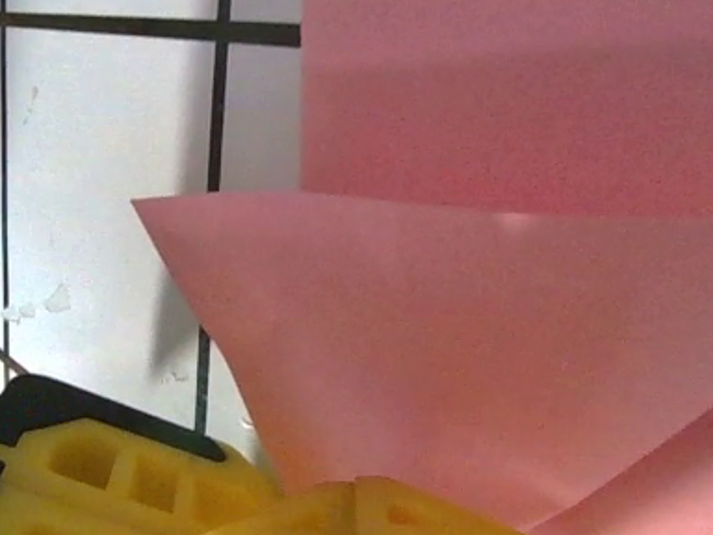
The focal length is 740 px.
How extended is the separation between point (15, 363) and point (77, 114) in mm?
86

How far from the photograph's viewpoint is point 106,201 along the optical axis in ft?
0.55

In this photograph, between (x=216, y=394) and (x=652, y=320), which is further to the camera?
(x=216, y=394)

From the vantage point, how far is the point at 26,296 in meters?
0.21

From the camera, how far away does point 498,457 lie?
0.335ft

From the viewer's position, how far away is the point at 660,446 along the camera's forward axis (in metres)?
0.09

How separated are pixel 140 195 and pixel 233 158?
34mm

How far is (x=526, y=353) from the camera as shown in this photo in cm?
9.7

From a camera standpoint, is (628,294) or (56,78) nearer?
(628,294)

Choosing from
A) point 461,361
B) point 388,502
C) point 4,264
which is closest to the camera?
point 388,502

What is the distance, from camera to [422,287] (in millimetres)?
108

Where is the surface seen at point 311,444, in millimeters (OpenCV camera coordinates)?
(-8, 31, 128)

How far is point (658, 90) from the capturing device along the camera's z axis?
3.21 inches

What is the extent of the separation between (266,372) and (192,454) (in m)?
0.02

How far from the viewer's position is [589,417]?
92 millimetres

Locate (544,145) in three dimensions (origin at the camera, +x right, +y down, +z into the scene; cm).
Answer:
(2.4, -1.5, 9.2)

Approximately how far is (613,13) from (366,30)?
3.8 cm

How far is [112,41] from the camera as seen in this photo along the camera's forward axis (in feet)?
0.52

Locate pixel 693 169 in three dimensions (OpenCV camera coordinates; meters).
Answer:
(0.037, -0.011, 0.080)

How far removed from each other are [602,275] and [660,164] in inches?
0.58

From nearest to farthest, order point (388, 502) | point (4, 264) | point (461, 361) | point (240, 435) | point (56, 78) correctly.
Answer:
point (388, 502), point (461, 361), point (240, 435), point (56, 78), point (4, 264)

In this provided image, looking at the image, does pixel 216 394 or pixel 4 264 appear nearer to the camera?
pixel 216 394

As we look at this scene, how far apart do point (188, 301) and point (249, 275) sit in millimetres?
20
